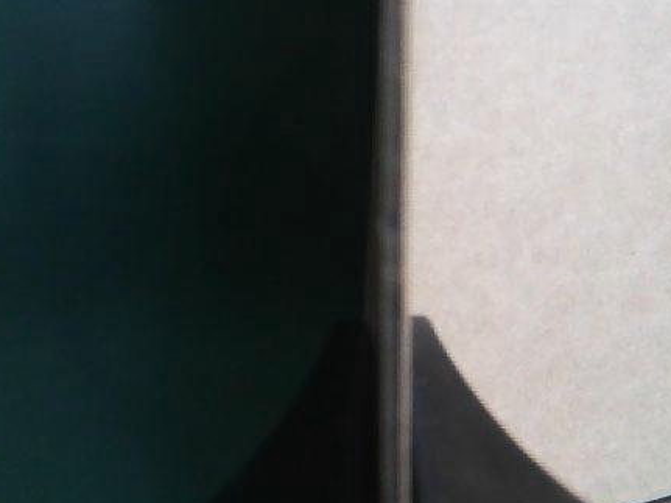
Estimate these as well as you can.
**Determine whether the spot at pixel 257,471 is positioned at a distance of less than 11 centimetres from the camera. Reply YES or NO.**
YES

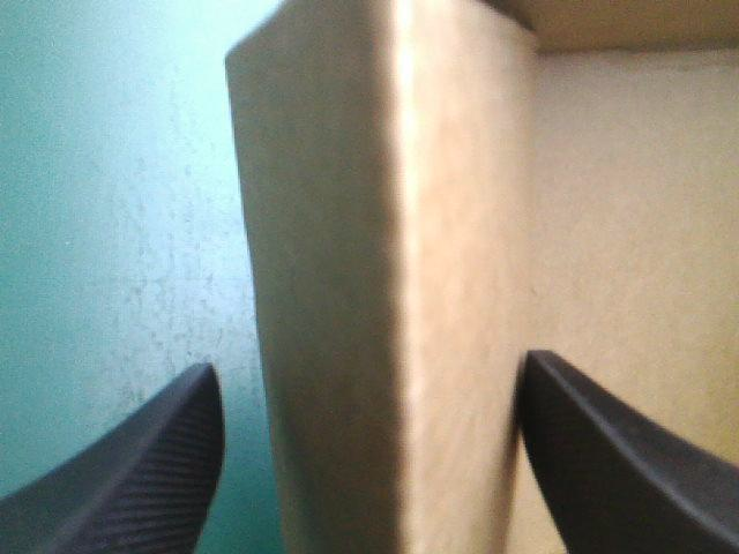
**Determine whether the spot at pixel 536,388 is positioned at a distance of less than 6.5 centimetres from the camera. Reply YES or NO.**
NO

